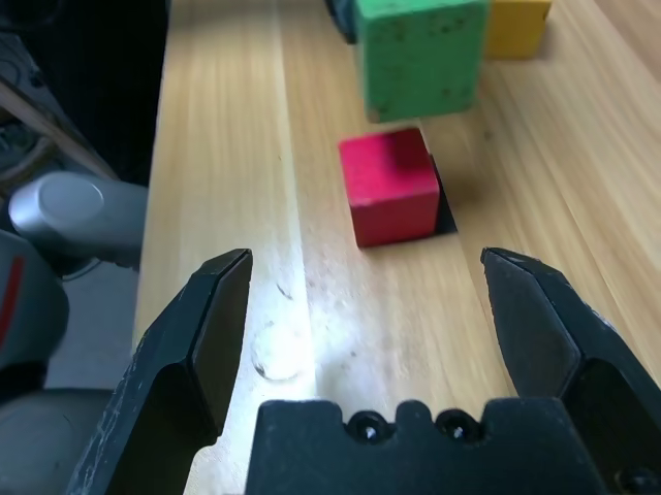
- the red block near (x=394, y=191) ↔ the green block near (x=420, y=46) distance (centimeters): 6
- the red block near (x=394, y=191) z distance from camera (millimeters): 176
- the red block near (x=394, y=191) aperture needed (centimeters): 4
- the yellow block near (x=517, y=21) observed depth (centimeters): 24
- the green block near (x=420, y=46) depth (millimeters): 137
